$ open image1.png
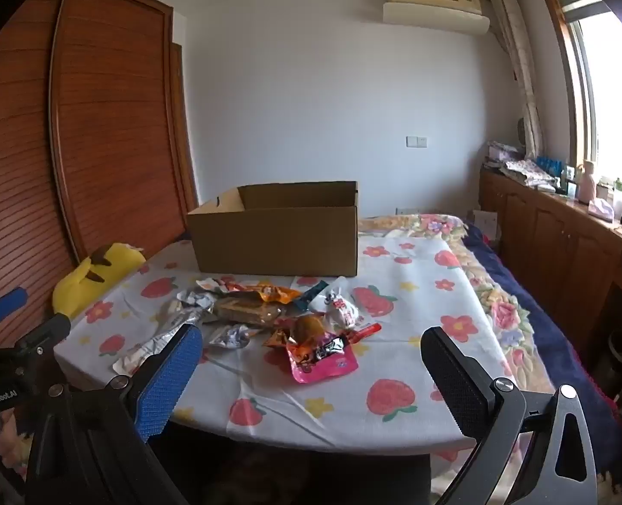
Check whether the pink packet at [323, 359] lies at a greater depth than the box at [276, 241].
No
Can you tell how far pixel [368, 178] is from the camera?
2.05 meters
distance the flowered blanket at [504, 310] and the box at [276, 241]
0.73 meters
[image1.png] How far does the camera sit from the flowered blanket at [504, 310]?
0.66 meters
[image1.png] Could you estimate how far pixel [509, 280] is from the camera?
0.79 meters
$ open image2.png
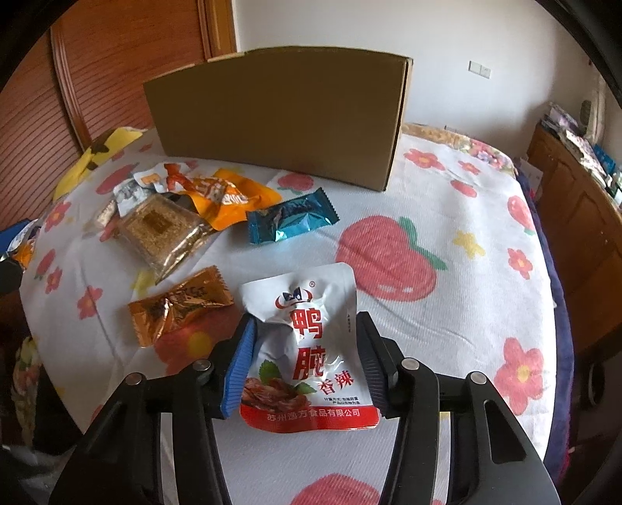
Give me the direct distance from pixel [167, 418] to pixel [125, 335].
0.07 meters
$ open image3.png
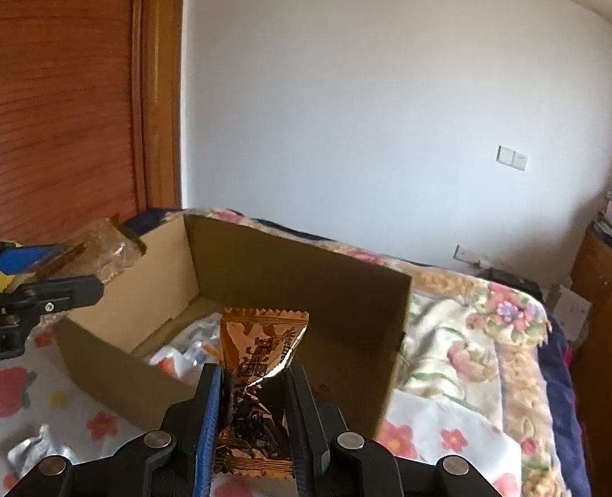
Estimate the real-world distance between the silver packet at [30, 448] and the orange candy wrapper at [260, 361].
0.28 meters
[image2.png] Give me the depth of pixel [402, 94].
0.13 meters
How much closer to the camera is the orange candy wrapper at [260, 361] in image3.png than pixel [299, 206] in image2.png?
0.06 meters
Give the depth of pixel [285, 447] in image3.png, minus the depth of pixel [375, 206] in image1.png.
-2.05 meters
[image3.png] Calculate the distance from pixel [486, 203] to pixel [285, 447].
1.91 meters
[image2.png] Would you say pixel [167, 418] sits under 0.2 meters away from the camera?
Yes
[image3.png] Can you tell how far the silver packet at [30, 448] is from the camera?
0.20 meters
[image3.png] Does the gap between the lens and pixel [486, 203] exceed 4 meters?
No
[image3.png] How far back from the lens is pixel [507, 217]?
1.68 meters
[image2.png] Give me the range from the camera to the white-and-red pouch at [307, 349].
0.10 meters
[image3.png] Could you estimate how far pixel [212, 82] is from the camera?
1.90 meters
